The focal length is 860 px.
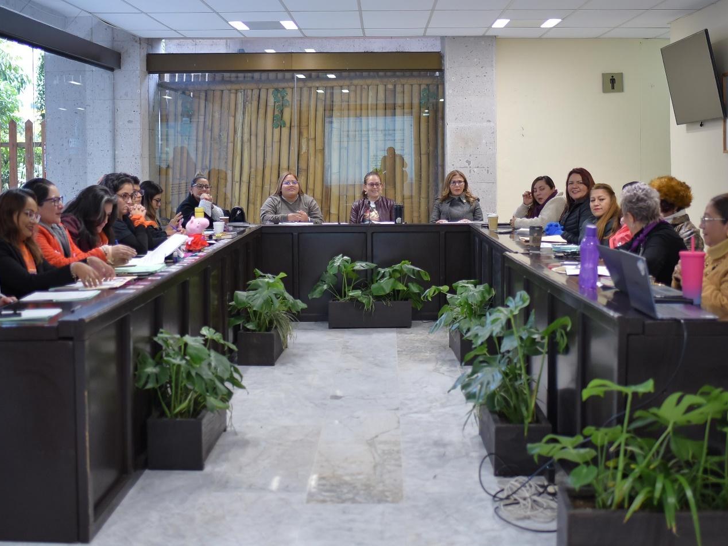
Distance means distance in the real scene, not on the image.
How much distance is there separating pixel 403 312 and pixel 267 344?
1699 mm

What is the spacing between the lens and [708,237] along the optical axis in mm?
3609

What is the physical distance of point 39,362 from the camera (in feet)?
9.46

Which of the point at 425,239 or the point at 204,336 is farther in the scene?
the point at 425,239

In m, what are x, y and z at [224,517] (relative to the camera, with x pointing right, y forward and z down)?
(-0.53, 3.27, 0.93)

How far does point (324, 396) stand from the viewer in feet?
16.9

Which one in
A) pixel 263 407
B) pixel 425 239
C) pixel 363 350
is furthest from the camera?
pixel 425 239

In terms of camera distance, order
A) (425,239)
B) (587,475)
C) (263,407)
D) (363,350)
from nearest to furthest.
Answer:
(587,475), (263,407), (363,350), (425,239)

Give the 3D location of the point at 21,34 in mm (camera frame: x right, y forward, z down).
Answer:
(-2942, 7405, -2052)

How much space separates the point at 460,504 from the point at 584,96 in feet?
24.8

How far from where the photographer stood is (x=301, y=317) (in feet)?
25.6

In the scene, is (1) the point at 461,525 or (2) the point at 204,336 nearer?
(1) the point at 461,525

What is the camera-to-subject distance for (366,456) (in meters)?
3.99

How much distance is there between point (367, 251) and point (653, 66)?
177 inches

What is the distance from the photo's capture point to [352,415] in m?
4.71

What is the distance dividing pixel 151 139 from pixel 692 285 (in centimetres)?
825

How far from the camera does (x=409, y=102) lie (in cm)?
1016

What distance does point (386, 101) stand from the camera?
10200mm

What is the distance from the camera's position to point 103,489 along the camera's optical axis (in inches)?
128

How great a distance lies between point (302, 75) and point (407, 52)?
128 centimetres

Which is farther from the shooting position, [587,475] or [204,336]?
[204,336]

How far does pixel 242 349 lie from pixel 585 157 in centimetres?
560

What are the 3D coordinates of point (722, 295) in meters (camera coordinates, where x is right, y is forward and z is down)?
(1.41, 3.36, 0.09)
